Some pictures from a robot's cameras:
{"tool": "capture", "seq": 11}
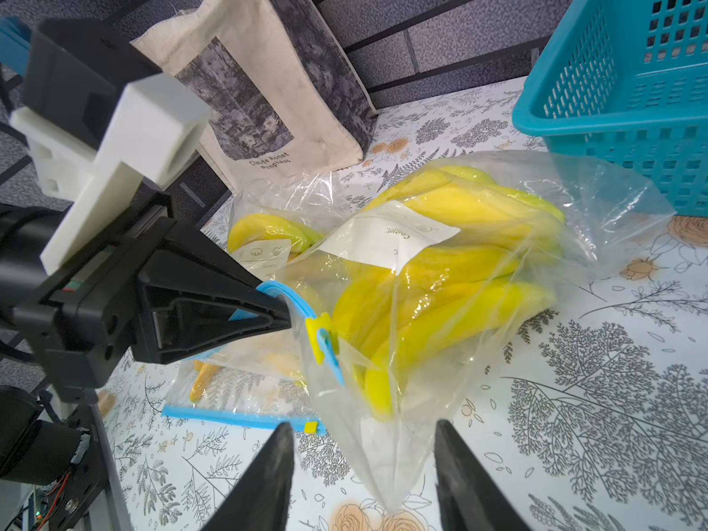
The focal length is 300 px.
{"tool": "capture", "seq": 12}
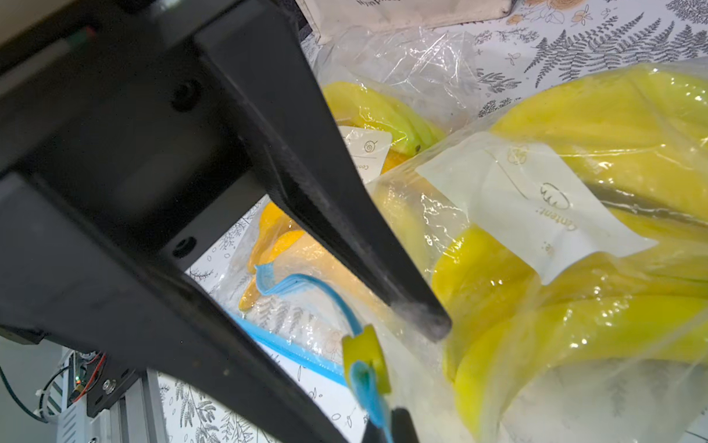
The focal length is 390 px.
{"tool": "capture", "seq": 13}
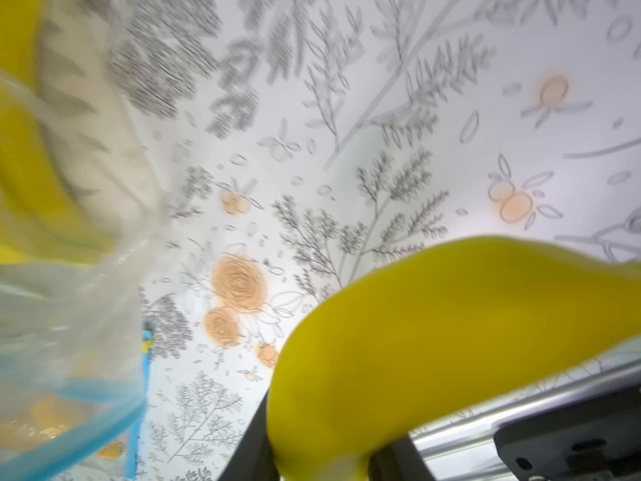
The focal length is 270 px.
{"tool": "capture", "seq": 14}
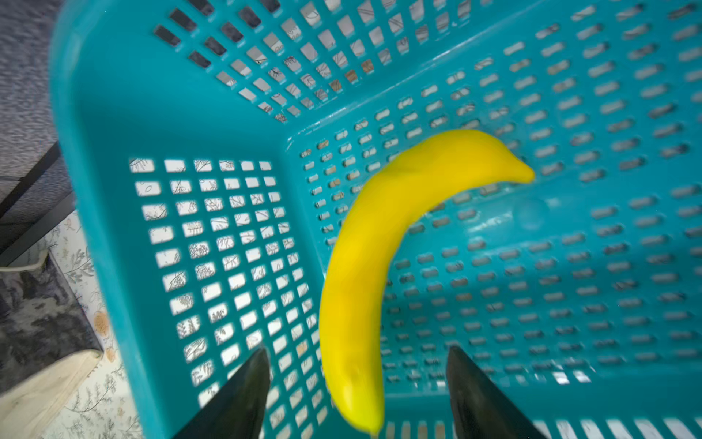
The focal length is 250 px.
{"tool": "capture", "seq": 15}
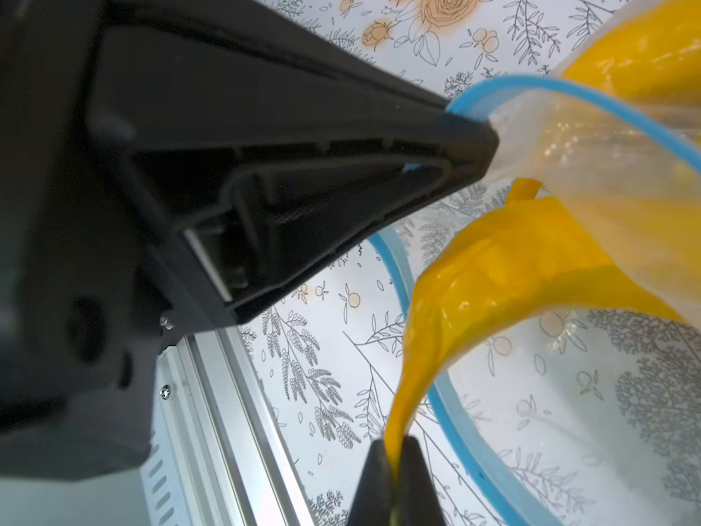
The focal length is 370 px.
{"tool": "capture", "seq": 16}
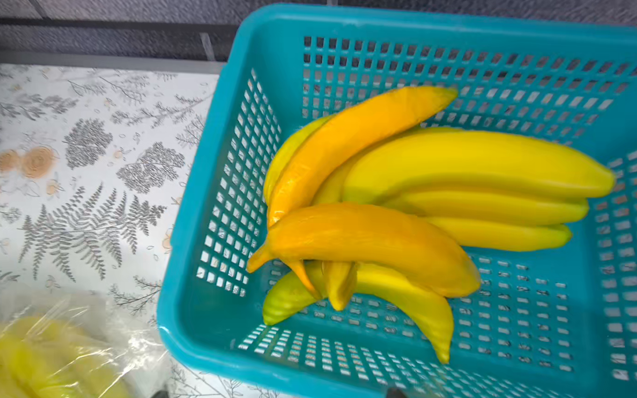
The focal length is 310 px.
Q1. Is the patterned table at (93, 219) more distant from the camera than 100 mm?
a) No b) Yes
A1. b

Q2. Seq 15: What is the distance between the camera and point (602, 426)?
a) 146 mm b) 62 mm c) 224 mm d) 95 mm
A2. a

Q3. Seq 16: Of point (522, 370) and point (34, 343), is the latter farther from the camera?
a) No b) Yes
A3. a

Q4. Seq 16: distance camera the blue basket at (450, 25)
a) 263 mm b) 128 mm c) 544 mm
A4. a

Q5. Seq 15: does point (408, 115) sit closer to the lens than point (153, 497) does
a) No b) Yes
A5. b

